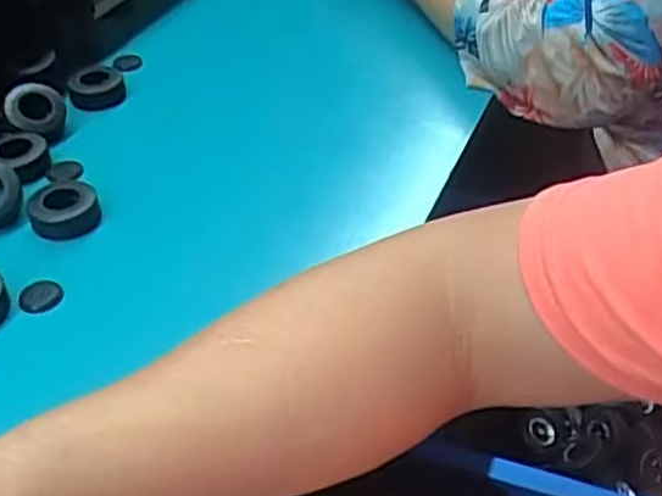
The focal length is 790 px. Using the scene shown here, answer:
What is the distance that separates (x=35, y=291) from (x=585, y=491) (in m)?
0.358

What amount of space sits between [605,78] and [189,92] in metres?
0.362

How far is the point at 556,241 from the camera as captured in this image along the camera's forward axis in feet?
0.949

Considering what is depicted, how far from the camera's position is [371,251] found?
329mm

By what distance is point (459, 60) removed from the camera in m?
0.579

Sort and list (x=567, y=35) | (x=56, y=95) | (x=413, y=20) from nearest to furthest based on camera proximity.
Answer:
(x=567, y=35)
(x=56, y=95)
(x=413, y=20)

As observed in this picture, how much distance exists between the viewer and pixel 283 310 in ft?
1.017

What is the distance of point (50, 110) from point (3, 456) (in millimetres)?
340

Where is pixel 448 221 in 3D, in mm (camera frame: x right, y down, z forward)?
(51, -12, 341)

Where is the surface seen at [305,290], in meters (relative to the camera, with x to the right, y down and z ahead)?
(-0.010, 0.017, 0.313)

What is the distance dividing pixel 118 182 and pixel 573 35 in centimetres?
40.9

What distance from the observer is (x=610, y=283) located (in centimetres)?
26.9

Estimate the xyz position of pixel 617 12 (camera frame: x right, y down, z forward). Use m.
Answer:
(0.177, -0.145, 0.476)

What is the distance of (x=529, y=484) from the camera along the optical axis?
52.4 cm

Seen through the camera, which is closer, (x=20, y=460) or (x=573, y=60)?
(x=20, y=460)

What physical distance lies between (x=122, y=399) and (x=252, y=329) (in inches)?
2.09

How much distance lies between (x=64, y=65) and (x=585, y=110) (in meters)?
0.376

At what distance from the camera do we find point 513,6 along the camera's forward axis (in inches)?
20.38

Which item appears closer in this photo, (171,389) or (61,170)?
(171,389)

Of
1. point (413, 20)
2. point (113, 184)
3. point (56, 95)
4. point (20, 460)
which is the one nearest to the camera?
point (20, 460)

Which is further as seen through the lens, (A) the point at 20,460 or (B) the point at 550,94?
(B) the point at 550,94

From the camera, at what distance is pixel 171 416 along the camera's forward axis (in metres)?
0.287

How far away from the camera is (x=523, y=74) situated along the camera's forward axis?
52.0 cm
